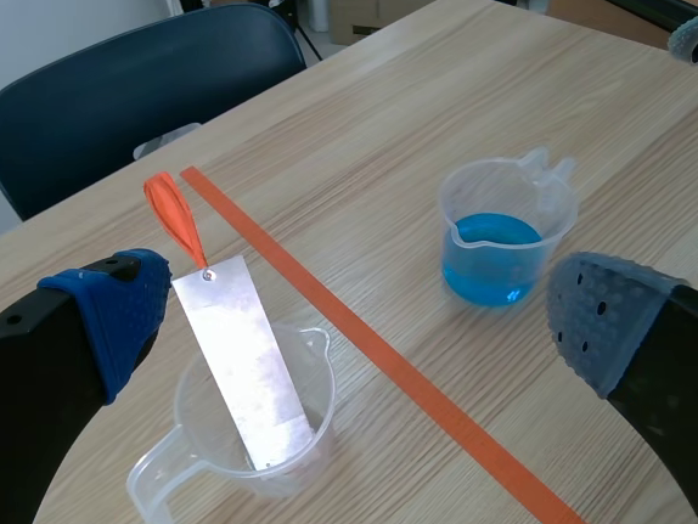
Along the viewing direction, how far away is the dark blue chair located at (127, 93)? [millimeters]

Roughly 632 mm from the viewpoint.

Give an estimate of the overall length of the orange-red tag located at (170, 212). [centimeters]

Roughly 6 cm.

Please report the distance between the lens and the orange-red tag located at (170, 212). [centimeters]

That's 26 cm.

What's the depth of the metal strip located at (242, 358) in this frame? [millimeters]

It's 294 mm away.

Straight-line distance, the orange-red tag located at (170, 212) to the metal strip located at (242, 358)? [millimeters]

Close to 97 mm.

